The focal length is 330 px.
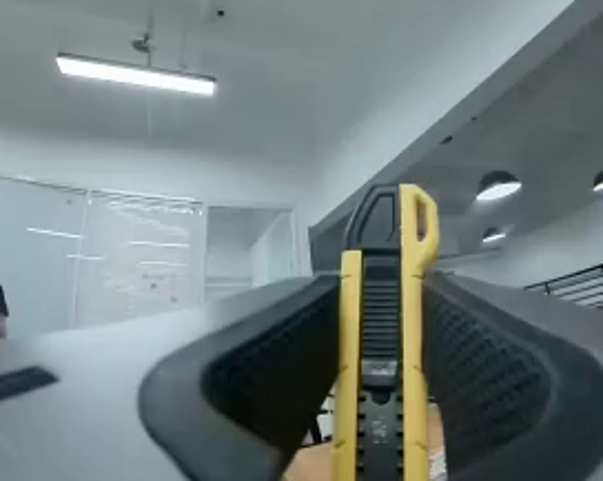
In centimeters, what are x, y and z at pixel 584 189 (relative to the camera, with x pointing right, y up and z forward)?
(609.0, 66.3, 578.3)

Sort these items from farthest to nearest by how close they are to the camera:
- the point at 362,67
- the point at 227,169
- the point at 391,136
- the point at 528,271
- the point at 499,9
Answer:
the point at 528,271, the point at 227,169, the point at 362,67, the point at 391,136, the point at 499,9

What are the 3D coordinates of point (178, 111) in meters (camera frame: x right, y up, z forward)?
(-1.419, 1.336, 3.558)

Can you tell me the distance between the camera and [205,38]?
9.609 feet

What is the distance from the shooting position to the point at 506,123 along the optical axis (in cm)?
452.7

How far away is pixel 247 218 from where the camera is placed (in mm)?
3731

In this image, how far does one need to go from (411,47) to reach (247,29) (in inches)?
68.66

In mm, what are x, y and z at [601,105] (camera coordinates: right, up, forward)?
(5089, 1919, 3964)

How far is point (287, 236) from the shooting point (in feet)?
12.601

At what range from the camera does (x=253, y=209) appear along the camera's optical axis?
3.682m

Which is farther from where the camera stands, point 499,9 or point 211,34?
point 211,34

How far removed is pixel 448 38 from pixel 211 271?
3.201 m

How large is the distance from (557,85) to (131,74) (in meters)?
5.240

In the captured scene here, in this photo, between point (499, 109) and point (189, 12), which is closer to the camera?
point (189, 12)

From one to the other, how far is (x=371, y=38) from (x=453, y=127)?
1248 millimetres

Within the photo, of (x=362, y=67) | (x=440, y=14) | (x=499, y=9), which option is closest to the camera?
(x=499, y=9)

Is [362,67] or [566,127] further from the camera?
[566,127]

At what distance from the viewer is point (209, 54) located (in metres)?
3.122

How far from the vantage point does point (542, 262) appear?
7364mm

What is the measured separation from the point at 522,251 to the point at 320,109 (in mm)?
7195

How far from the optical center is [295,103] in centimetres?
384.1

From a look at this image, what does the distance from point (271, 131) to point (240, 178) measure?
690 mm

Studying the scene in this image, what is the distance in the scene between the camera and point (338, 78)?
313.8 centimetres
